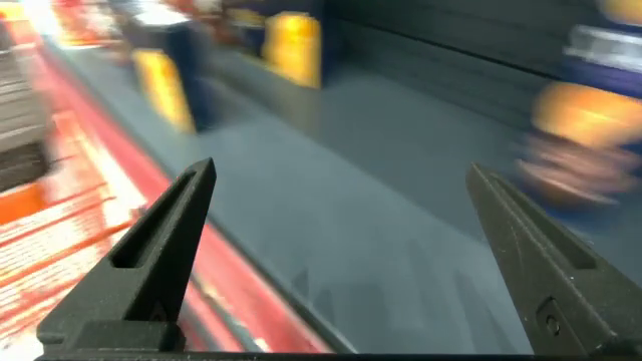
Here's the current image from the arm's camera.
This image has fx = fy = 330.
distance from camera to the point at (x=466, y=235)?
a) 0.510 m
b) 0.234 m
b)
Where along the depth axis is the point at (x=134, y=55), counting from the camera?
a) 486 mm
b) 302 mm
b)
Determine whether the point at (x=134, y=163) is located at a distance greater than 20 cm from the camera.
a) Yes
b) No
a)
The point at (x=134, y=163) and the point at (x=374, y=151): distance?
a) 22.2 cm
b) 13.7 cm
a)
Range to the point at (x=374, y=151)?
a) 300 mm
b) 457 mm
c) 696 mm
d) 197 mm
a)
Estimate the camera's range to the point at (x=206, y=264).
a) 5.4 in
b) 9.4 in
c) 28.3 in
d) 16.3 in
b)
